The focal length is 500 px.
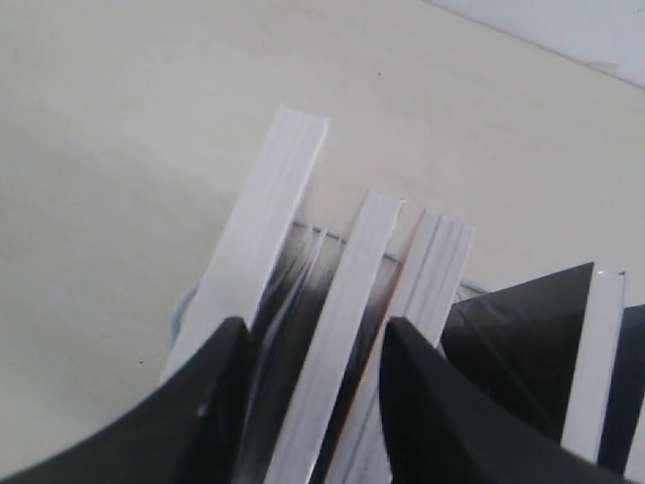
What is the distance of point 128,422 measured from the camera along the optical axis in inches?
2.86

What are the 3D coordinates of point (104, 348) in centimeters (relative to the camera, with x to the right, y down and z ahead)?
(-14.4, 8.4, 33.3)

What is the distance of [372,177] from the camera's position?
0.385 metres

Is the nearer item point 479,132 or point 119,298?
point 119,298

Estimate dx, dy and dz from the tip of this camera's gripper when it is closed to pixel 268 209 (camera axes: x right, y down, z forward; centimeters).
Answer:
(-1.6, -3.6, 3.6)

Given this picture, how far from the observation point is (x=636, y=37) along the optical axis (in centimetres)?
38.9

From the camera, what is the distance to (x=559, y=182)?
1.299ft

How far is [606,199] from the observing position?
0.394 meters

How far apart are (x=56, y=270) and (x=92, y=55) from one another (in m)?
0.172

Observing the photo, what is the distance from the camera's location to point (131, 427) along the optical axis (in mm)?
71

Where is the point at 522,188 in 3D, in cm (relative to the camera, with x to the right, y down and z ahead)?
(15.8, -2.6, 39.2)

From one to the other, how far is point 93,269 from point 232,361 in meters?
0.291

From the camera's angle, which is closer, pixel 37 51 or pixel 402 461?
pixel 402 461

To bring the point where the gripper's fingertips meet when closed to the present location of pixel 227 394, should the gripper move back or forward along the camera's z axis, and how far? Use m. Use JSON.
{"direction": "back", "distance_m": 0.029}

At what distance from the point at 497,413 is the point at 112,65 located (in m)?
0.400

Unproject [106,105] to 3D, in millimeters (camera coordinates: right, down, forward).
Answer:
(-165, -89, 385)

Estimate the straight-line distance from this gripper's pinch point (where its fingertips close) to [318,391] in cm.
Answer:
2.4

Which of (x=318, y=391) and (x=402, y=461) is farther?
(x=318, y=391)

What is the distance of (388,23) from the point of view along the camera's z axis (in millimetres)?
427

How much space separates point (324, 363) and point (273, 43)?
0.332 metres

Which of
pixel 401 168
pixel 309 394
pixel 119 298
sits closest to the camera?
pixel 309 394

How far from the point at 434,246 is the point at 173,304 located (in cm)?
23.8

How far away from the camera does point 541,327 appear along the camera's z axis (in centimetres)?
18.1

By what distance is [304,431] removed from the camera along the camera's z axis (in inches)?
5.34

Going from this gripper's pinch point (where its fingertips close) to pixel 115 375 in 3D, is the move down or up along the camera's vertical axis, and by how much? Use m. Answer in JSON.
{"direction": "down", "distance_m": 0.069}

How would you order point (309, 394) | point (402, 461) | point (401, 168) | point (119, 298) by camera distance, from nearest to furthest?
point (402, 461), point (309, 394), point (119, 298), point (401, 168)

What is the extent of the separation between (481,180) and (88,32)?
13.17 inches
